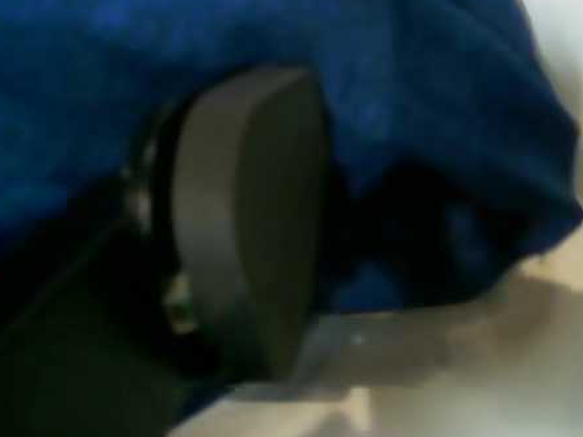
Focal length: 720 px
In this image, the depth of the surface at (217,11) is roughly 11.6 cm.
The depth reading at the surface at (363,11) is 11.1 cm.
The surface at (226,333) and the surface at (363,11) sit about 5.3 cm from each other.
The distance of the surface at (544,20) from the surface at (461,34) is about 3.2 cm.
